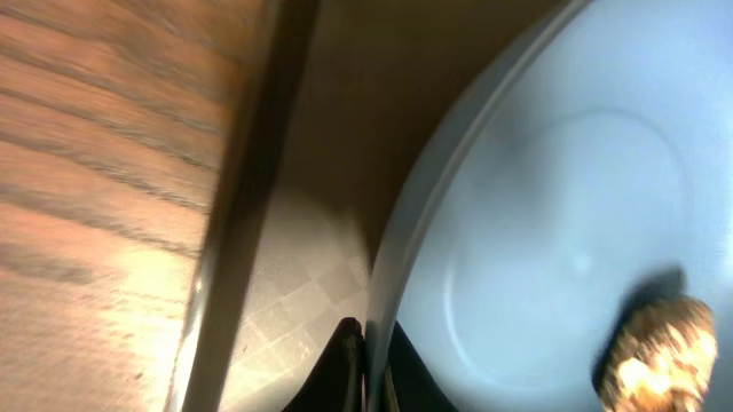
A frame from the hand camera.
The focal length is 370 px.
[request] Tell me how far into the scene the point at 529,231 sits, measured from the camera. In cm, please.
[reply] About 13.4 cm.
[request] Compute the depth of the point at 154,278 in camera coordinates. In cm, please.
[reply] 11.2 cm or so.
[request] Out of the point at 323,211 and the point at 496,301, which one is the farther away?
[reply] Looks like the point at 496,301.
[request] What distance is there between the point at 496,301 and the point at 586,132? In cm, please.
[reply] ~6.8 cm
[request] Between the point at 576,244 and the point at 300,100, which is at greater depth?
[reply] The point at 576,244 is farther.
